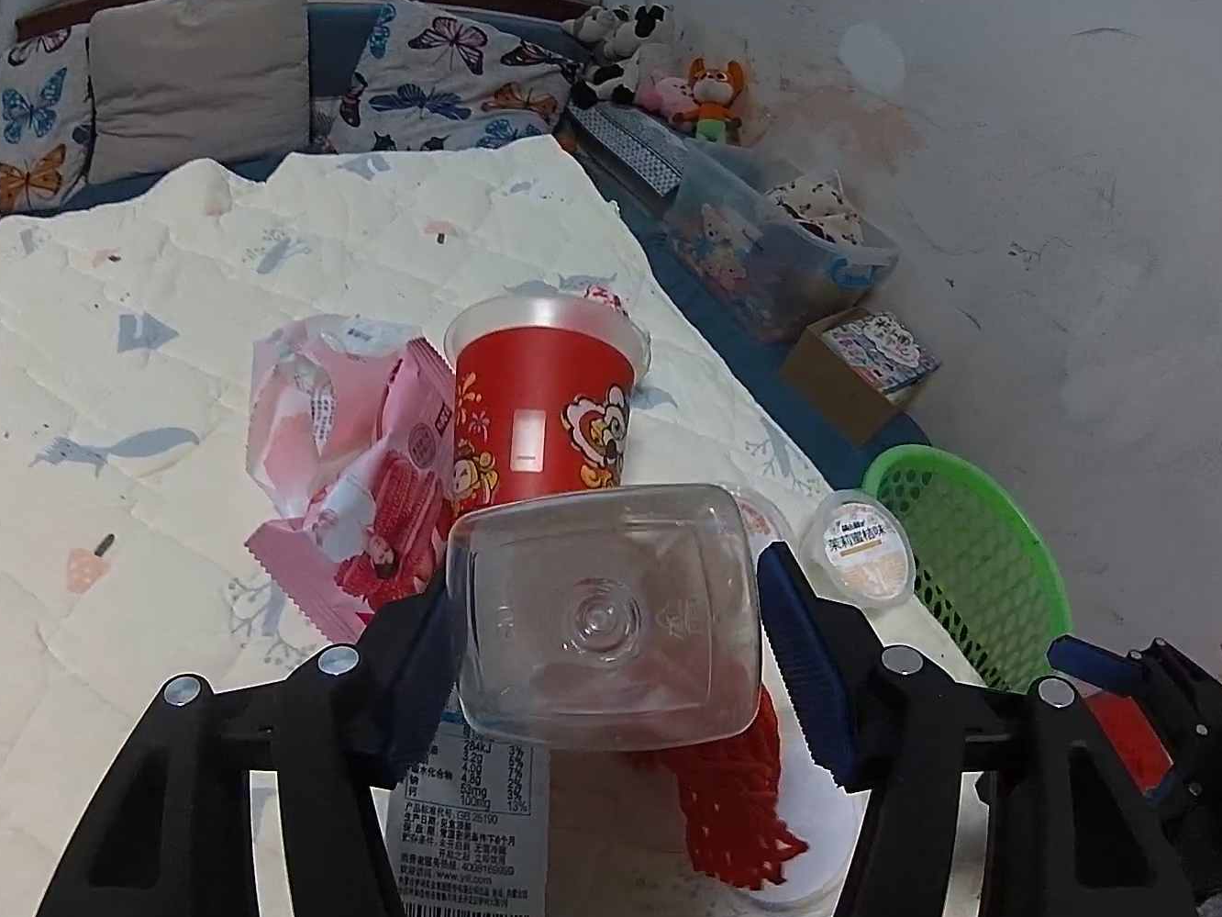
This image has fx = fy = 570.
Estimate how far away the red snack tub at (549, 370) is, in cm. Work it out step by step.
Actual span ≈ 6.7 cm
Edge pixels: (456, 406), (627, 397)
Span in the image = √((627 - 456)² + (406 - 397)²) = 171 px
Distance = focal length × actual span / span in the image = 570 × 6.7 / 171 = 22.3 cm
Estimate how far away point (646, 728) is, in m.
0.087
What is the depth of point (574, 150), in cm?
148.9
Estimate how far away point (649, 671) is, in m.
0.088
